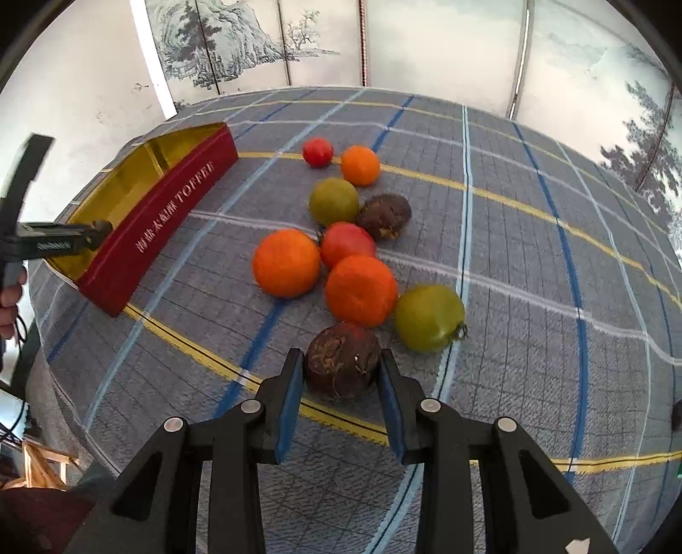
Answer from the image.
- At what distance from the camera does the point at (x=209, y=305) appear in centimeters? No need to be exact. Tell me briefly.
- Depth: 16 centimeters.
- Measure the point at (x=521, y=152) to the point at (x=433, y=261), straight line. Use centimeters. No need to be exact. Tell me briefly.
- My estimate is 28 centimeters.
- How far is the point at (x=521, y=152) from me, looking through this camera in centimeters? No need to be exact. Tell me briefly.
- The depth is 27 centimeters.
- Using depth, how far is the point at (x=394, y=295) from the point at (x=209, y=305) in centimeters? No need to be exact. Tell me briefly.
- Close to 12 centimeters.
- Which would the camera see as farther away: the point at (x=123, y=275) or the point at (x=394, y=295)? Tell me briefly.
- That's the point at (x=123, y=275).
